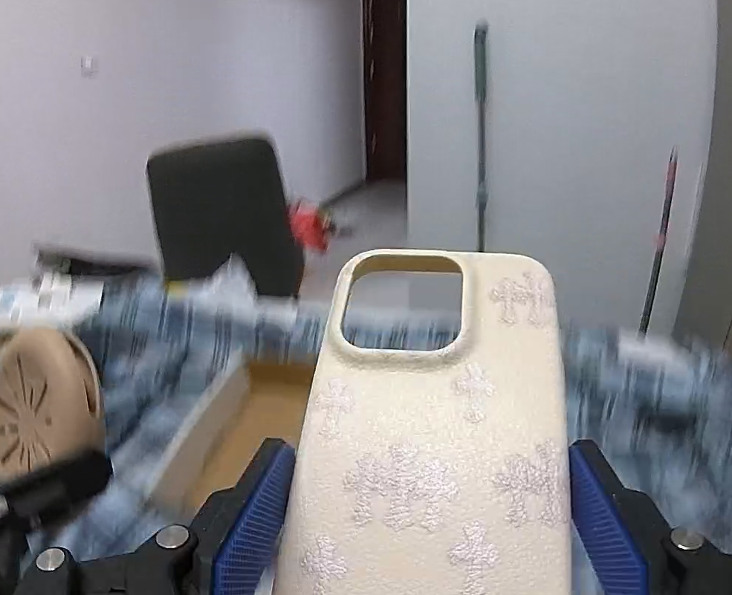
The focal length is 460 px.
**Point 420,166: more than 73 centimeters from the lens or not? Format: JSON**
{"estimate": true}

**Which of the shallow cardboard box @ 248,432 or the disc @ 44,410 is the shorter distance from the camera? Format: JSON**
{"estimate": "disc"}

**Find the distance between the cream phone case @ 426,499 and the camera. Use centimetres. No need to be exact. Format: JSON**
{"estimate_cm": 10}

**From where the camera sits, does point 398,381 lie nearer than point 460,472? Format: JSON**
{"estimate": false}

